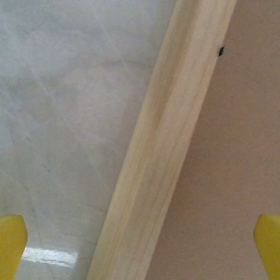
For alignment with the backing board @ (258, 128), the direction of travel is right.
